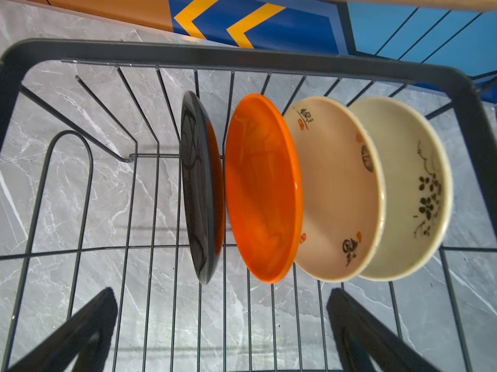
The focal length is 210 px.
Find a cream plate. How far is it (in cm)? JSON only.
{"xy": [337, 154], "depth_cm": 17.3}
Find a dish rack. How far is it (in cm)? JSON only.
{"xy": [117, 55], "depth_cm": 12.9}
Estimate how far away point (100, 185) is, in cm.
26.0
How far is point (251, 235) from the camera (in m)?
0.21
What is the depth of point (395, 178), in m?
0.16
